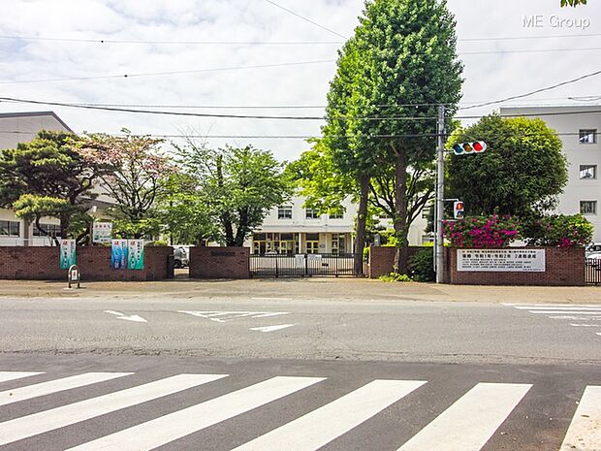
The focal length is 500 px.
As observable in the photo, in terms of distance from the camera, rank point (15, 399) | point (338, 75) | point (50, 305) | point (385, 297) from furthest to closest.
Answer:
point (338, 75), point (385, 297), point (50, 305), point (15, 399)

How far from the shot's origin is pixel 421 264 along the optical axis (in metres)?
22.5

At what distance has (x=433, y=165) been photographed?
84.5ft

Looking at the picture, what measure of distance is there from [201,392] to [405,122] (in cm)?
1755

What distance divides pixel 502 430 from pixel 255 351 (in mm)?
4423

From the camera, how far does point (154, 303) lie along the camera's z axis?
49.2ft

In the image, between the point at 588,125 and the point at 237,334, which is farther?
the point at 588,125

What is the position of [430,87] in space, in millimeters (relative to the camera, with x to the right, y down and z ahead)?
(5506, -5813, 20984)

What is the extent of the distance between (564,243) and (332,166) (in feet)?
38.9

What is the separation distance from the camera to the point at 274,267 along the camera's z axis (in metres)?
26.1

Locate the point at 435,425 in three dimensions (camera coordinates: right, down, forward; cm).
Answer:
(135, 200, 497)

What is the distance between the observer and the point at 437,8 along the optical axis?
70.9 feet

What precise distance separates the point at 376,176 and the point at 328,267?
596 cm

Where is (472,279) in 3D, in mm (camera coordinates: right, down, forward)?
(7255, 2289, 20953)

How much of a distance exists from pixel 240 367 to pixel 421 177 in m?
24.1

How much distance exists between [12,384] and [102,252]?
55.8ft

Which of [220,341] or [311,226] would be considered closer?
[220,341]

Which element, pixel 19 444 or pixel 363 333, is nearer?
pixel 19 444

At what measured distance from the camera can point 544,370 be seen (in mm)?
7117

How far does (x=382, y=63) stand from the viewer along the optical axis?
21266 millimetres

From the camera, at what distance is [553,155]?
21703 mm

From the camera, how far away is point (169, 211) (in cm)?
2356

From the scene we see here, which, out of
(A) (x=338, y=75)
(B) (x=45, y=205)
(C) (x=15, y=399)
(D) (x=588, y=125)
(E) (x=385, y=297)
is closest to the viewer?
(C) (x=15, y=399)
